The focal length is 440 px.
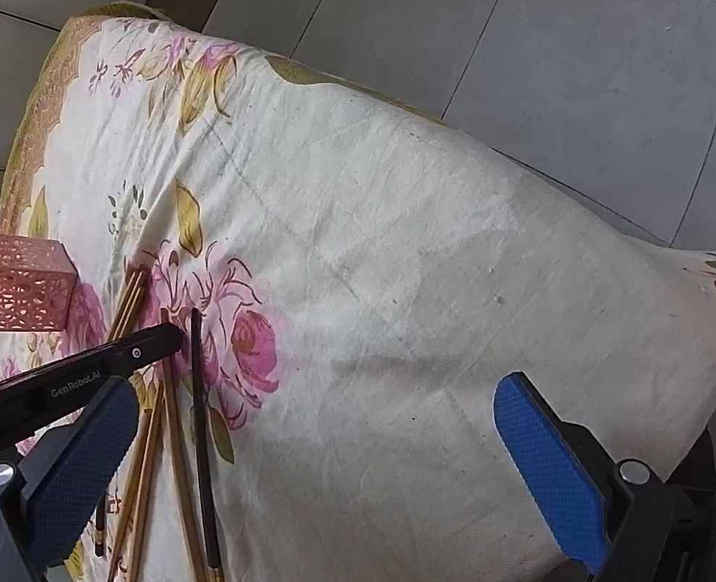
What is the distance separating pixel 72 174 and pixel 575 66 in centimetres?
55.4

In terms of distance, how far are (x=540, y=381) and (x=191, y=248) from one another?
195 mm

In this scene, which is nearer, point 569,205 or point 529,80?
point 569,205

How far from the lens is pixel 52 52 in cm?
46.4

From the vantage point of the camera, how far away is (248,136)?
0.704 ft

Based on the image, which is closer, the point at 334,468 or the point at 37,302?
the point at 334,468

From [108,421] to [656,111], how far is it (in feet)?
1.67

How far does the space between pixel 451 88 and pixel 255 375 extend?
17.11 inches

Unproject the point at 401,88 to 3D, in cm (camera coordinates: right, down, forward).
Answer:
(6.1, -25.9, 53.0)

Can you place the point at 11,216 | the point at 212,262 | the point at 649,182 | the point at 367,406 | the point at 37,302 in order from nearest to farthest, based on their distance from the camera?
the point at 367,406, the point at 212,262, the point at 37,302, the point at 649,182, the point at 11,216

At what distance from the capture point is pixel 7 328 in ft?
1.01

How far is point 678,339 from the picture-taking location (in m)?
0.11

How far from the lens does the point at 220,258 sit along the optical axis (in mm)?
223

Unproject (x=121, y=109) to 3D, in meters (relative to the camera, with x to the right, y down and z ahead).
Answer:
(-0.195, -0.150, 0.309)

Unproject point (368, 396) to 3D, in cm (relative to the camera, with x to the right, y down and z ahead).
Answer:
(0.5, 4.1, 17.1)

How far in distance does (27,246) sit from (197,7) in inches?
29.83

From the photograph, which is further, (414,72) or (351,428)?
(414,72)

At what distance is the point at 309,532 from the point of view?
0.609 feet

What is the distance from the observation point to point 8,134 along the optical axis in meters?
0.83

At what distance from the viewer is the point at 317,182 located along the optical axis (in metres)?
0.19

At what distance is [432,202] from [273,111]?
10.2 centimetres

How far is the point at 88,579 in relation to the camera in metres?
0.34

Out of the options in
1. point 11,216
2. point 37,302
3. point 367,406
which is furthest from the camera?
point 11,216
